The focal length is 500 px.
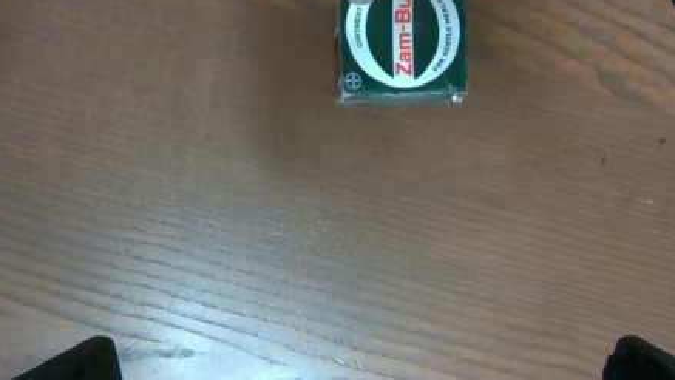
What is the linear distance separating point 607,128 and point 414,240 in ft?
0.416

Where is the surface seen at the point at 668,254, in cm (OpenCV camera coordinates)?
(19.2, 3.7, 28.0)

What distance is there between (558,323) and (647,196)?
89mm

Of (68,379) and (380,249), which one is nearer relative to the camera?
(68,379)

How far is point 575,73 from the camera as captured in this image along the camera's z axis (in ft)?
0.889

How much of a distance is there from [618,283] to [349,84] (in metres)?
0.190

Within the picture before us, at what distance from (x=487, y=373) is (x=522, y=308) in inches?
1.60

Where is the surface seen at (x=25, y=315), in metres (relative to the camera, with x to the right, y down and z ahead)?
(-0.151, 0.061, 0.249)

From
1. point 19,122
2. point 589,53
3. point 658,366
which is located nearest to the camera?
point 658,366

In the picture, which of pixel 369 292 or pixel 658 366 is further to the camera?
pixel 369 292

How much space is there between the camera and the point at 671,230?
11.00 inches

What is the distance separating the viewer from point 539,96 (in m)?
0.269

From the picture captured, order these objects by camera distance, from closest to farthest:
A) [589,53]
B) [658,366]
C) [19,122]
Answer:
[658,366] → [19,122] → [589,53]

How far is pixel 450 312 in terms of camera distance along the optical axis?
0.269 metres

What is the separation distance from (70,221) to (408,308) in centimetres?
17.6

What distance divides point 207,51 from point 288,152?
0.209ft

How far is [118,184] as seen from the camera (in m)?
0.251

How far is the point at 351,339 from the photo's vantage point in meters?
0.264

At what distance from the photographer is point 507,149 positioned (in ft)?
0.882

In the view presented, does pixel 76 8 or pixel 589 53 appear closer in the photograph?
pixel 76 8

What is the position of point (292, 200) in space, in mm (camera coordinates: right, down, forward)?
(-22, 5, 259)

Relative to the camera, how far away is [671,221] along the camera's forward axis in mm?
279

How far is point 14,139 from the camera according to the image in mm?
246
